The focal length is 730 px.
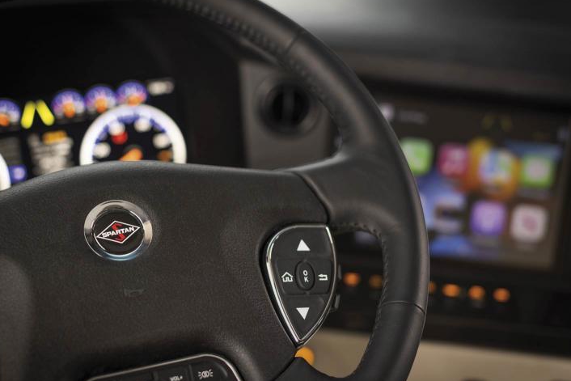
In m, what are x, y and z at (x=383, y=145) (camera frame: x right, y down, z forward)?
(0.10, -0.05, 0.76)

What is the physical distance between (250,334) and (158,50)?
704 mm

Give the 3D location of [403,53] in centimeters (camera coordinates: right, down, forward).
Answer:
(20, -23, 124)

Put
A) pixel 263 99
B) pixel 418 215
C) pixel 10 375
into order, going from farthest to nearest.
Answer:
pixel 263 99 > pixel 418 215 > pixel 10 375

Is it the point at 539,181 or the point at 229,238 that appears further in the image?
the point at 539,181

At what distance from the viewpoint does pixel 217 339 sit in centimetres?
67

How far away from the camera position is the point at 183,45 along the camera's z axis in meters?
1.24

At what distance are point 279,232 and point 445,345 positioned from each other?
2.18 ft

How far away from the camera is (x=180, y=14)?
1198 millimetres

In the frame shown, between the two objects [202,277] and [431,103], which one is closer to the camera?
[202,277]

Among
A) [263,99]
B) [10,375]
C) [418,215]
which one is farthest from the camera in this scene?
[263,99]

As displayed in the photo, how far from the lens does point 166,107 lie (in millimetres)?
1260

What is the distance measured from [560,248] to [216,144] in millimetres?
632

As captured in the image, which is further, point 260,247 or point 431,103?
point 431,103

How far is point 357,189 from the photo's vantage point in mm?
747

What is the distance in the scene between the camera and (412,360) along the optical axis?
2.24 feet

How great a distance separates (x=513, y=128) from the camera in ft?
4.20

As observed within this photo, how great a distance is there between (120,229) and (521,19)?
0.89m

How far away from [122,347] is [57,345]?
6 centimetres

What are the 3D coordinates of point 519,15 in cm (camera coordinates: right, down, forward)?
(40, -30, 125)

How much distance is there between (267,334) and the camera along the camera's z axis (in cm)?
68

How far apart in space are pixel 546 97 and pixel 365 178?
0.63 metres

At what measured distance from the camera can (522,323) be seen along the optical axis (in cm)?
130
